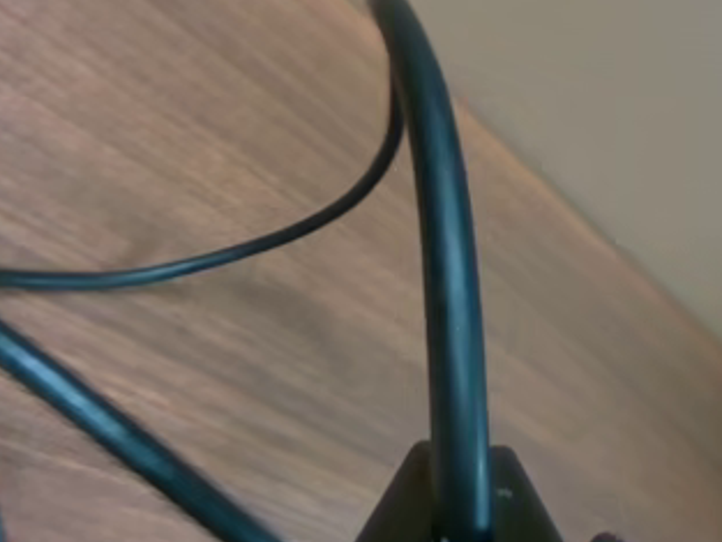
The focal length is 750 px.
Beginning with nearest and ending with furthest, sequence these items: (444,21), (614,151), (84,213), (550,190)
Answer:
(84,213) → (444,21) → (614,151) → (550,190)

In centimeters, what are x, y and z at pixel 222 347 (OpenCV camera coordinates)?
(-5.2, 2.9, 30.0)

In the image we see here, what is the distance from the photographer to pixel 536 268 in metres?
0.454

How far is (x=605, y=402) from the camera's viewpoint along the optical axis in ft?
1.506

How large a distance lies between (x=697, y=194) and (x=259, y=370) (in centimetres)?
32.6

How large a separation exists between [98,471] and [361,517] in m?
0.110

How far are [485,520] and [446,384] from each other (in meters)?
0.015

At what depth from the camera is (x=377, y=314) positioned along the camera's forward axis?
35.7 cm

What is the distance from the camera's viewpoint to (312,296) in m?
0.336

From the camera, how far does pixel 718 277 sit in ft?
1.766

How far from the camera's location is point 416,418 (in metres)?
0.354

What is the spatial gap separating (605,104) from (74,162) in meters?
0.298

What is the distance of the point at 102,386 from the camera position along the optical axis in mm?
267

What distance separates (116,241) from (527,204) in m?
0.269

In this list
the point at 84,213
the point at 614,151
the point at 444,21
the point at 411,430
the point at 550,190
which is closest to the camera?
the point at 84,213

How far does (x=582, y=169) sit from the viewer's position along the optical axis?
48.2 centimetres

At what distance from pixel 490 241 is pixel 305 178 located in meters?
0.130

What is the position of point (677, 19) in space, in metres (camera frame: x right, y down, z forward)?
(0.170, -0.135, 0.375)

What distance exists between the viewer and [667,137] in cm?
44.2

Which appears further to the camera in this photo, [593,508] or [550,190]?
[550,190]

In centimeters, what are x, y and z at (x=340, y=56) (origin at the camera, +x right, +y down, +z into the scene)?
(-1.0, -11.4, 39.4)

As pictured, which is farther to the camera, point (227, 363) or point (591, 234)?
point (591, 234)

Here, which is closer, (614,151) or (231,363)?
(231,363)
